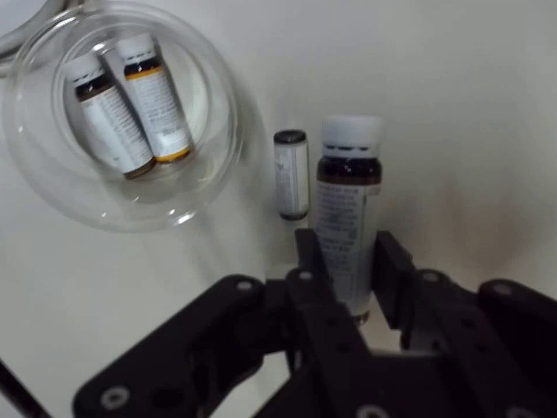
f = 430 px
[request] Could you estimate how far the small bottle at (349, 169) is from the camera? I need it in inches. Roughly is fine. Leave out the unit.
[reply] 6
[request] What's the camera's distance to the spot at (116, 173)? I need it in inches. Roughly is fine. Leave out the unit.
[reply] 12
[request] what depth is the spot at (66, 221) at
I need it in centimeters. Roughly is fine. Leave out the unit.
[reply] 30
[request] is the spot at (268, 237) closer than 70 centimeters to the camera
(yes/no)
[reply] Yes.
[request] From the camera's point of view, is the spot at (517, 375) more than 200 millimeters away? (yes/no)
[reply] No.
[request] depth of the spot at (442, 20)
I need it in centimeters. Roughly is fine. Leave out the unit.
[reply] 31
